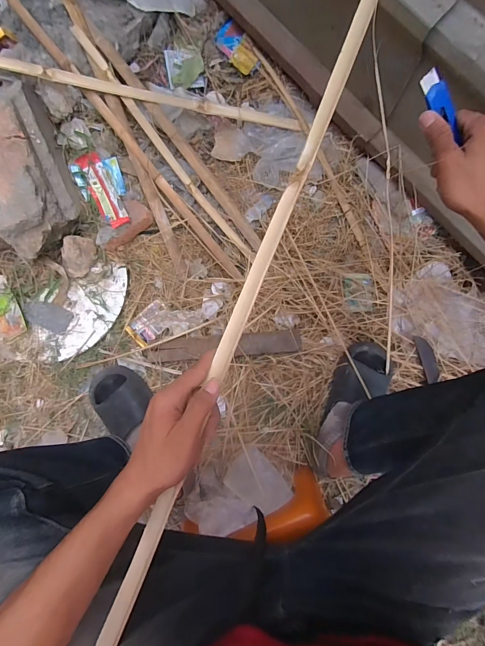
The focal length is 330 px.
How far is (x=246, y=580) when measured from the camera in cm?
43.7

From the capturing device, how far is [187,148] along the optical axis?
79.5cm

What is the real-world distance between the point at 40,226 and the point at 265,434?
0.65m

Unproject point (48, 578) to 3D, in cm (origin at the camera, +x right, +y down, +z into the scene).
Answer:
(-16.6, 21.8, 28.4)

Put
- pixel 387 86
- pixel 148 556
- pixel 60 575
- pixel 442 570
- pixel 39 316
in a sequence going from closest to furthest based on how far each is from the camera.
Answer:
pixel 60 575 < pixel 148 556 < pixel 442 570 < pixel 387 86 < pixel 39 316

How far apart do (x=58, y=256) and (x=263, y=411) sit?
0.60 m

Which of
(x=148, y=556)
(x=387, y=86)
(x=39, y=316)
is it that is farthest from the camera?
(x=39, y=316)

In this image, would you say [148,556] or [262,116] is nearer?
[148,556]

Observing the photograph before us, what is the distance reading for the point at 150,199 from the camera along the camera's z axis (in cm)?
78.2

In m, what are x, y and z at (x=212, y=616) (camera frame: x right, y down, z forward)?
(-0.037, 0.361, 0.410)

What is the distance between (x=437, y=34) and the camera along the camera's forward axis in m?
0.53

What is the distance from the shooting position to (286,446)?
2.510ft

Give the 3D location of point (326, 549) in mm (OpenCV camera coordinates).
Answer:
(107, 287, 425)

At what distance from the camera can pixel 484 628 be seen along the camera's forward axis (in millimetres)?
716

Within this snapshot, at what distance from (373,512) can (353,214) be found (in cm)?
65.9

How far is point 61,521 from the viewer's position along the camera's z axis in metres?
0.36

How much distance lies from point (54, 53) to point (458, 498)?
1.13 meters

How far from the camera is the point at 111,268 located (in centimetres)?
78.9

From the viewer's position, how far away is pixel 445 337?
2.665 feet

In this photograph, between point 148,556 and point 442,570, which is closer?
point 148,556

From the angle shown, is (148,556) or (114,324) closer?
(148,556)

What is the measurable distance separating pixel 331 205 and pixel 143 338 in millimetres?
571

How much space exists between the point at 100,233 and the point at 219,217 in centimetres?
28.3
